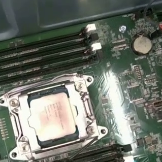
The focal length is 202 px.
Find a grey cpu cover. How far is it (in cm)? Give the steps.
Pixel: (23, 121)
Opposite edges: (13, 128), (91, 106)
Span in pixels = √((91 - 13)² + (128 - 106)²) = 81 px
Physical span ≈ 8.3 cm
Depth = focal length × physical span / span in pixels = 202 × 8.3 / 81 = 20.7 cm
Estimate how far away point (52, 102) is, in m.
0.202
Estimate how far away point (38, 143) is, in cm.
20.1
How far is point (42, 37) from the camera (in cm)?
21.8
